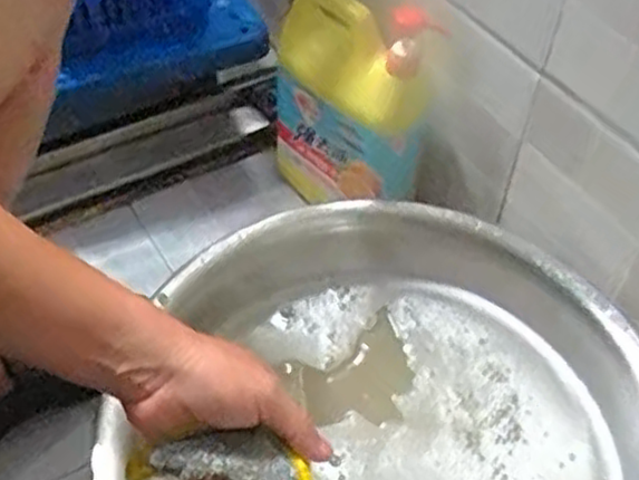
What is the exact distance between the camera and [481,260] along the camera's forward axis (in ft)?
2.556

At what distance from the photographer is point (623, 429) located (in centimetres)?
68.7

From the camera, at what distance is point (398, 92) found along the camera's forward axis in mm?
795

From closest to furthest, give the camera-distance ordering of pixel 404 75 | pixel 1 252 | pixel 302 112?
pixel 1 252
pixel 404 75
pixel 302 112

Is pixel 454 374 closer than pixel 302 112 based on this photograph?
Yes

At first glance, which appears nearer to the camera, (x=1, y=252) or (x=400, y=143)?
(x=1, y=252)

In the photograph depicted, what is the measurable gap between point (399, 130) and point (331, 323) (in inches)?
8.02

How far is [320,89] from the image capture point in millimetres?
836

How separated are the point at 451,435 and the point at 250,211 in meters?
0.402

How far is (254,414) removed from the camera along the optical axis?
0.510 meters

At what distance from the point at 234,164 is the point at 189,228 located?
11.1 cm

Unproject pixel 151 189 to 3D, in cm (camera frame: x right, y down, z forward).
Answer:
(-20.5, -6.2, 98.5)

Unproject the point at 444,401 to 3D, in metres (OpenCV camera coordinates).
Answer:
(0.111, 0.143, 0.719)

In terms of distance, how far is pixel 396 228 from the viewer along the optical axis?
2.584 ft

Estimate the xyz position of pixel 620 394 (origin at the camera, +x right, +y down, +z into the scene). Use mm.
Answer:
(259, 133, 697)

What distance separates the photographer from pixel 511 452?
0.689 metres

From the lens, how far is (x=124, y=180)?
3.232 ft

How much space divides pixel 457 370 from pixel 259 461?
0.930 feet

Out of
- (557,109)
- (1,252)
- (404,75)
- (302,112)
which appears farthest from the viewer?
(302,112)

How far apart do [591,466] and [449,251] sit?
23.3cm

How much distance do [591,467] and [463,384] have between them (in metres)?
0.126

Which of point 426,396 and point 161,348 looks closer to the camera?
point 161,348

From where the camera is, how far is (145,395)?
501mm
